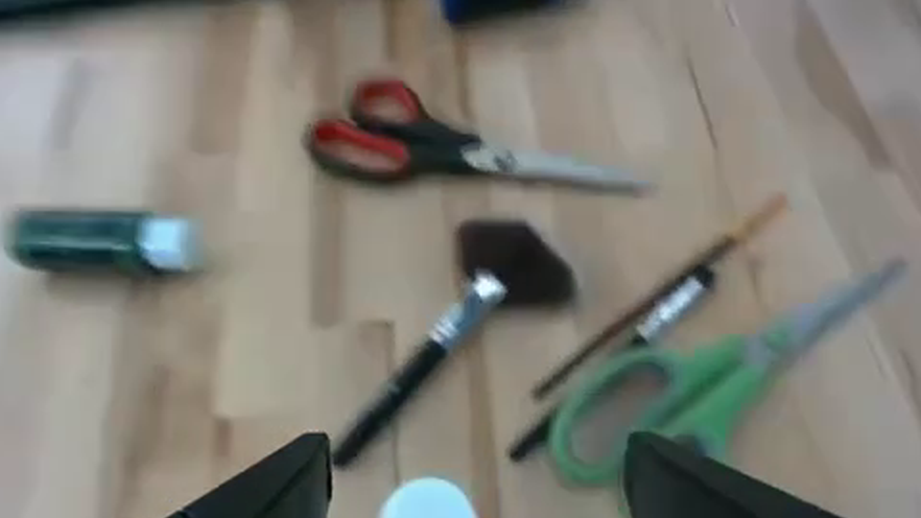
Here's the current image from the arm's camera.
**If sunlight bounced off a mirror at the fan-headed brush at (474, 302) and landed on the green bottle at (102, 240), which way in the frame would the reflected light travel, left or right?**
Left

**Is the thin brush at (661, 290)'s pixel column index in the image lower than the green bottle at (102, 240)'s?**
No

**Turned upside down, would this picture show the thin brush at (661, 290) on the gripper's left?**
Yes

